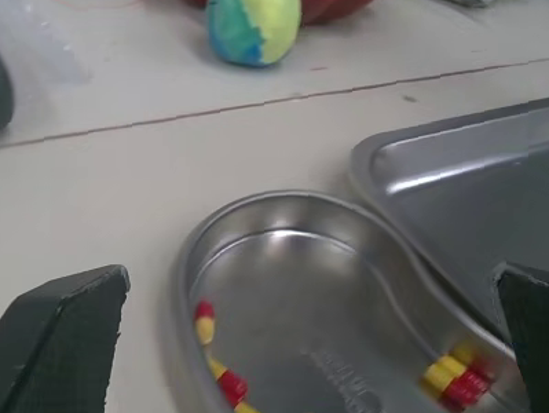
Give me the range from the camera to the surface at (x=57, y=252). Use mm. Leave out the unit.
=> 232
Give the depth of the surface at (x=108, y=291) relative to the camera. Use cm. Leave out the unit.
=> 9.1
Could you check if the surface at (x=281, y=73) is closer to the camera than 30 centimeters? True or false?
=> False.
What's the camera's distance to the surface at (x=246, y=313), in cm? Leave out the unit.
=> 22.9
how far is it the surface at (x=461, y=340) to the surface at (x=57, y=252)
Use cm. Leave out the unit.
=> 17.4
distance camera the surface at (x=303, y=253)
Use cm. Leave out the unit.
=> 25.8
